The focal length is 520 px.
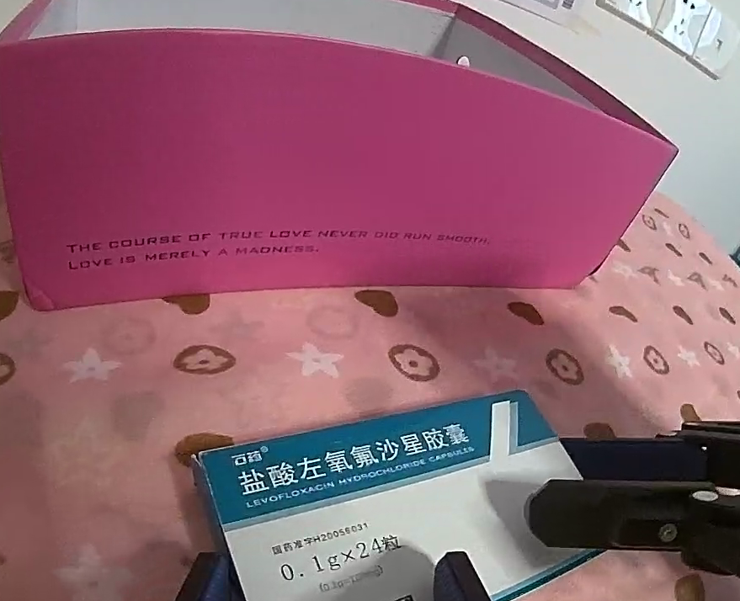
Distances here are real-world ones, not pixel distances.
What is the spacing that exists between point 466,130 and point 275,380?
0.12m

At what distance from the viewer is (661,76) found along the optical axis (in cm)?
51.5

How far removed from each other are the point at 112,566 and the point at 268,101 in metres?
0.14

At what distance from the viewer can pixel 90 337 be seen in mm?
167

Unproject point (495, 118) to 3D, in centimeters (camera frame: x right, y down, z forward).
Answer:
(4.7, -7.1, 18.6)

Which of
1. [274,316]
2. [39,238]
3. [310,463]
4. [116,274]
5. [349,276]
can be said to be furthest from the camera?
[349,276]

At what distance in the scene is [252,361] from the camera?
7.00 inches

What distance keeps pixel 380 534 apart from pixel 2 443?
0.12 meters

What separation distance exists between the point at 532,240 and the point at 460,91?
0.313 feet

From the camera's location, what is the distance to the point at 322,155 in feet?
0.58

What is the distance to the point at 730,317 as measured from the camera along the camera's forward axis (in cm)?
35.2

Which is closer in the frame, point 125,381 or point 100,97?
point 100,97

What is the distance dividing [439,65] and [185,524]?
16.4 cm

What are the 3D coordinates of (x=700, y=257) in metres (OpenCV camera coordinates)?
(0.312, -0.060, 0.425)

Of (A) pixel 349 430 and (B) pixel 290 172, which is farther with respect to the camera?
(B) pixel 290 172

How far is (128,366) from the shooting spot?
6.34 inches

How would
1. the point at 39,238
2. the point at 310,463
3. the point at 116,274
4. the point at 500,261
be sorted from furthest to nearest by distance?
the point at 500,261
the point at 116,274
the point at 39,238
the point at 310,463

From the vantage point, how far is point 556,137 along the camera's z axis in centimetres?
20.1

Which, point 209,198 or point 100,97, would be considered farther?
point 209,198

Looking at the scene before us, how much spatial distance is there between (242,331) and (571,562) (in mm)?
137

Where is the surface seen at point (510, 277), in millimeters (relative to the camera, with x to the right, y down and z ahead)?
(71, -14, 260)

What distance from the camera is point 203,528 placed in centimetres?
12.5

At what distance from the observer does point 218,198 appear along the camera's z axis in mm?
172
